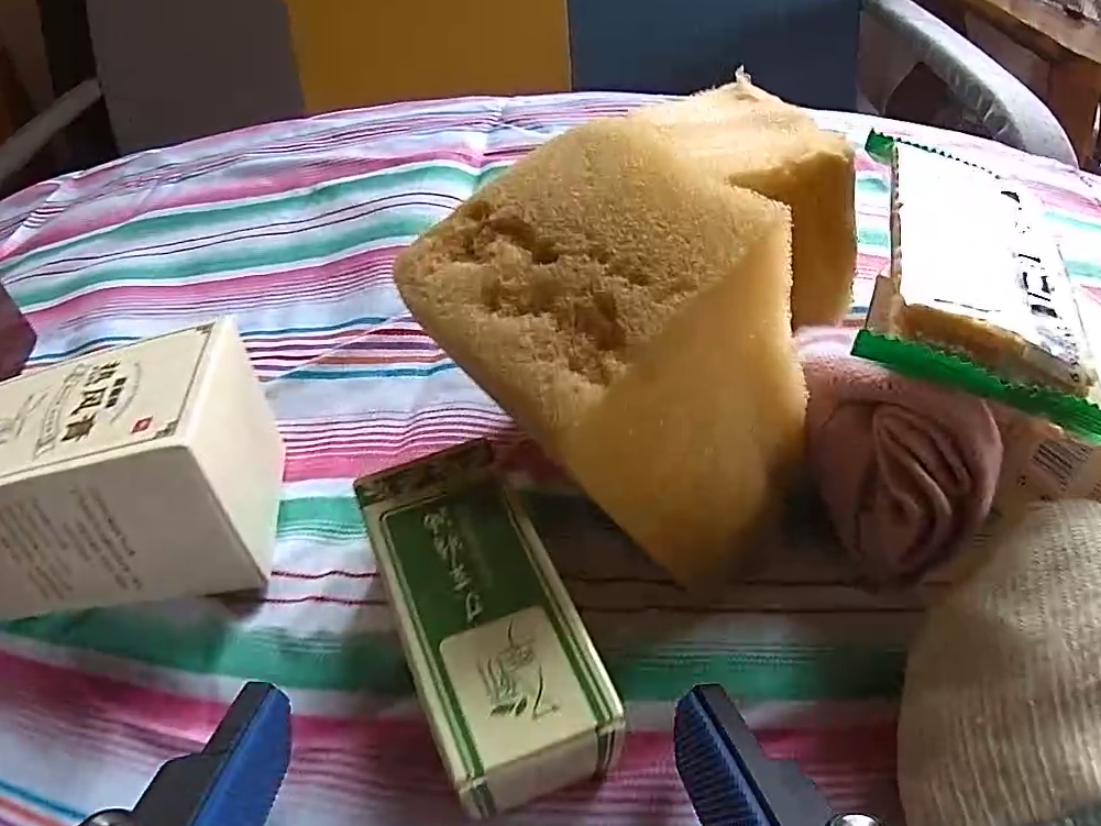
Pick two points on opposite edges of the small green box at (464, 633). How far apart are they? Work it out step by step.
True size ≈ 3.1 cm
Edge pixels: (405, 656), (569, 595)
Apparent size = sqrt((569 - 405)^2 + (656 - 595)^2) = 175 px
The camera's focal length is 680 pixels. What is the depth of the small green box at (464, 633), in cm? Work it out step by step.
Depth = focal length * true size / apparent size = 680 * 3.1 / 175 = 12.0 cm
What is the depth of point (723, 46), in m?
0.640
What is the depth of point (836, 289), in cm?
17.0
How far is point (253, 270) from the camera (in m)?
0.260
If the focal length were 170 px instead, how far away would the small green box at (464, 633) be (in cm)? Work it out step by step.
Depth = focal length * true size / apparent size = 170 * 3.1 / 175 = 3.0 cm
